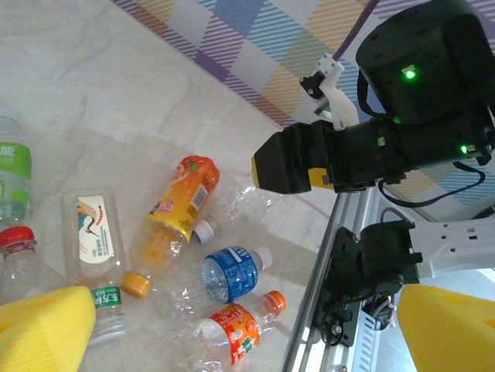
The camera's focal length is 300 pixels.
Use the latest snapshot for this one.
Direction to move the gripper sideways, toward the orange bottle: left.
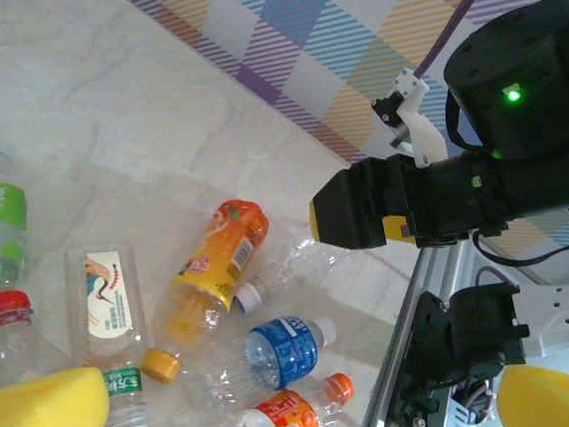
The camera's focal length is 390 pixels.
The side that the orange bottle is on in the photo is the left.
